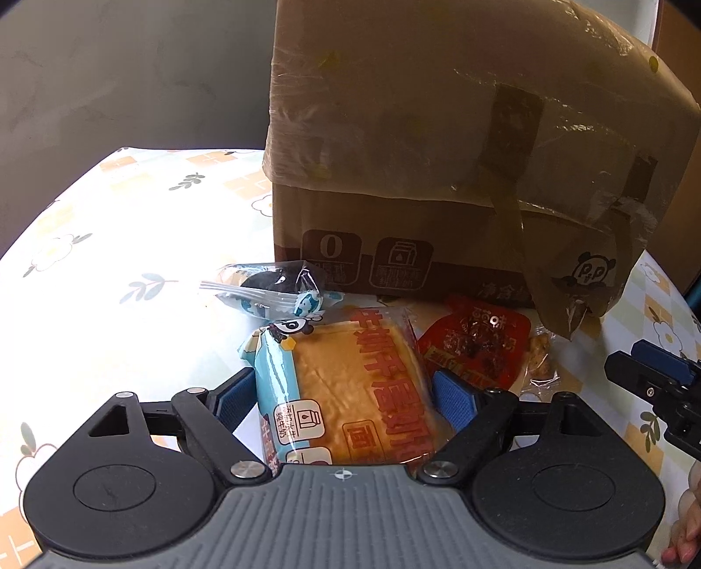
Prompt: Tell me the distance from the viewpoint to the bread packet at pixel column 351, row 394. A rough figure will do.
Response: 11 cm

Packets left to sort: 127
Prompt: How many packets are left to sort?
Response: There are 127 packets left to sort.

Prompt: Please determine how far apart the red snack packet at pixel column 478, row 346 and the table at pixel column 110, row 263 are. A rough figure will do.
Response: 29 cm

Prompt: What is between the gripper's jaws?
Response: An orange-brown packet with a blue side

Prompt: Could you figure out which of the red snack packet at pixel column 478, row 346 and pixel column 265, row 183 is farther away?
Response: Pixel column 265, row 183

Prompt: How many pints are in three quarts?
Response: There are six pints in three quarts.

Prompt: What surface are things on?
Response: A table with a patterned white and orange cover

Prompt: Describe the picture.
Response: A black gripper with blue pads is around an orange-brown packet, with smaller packets and a large cardboard box behind it.

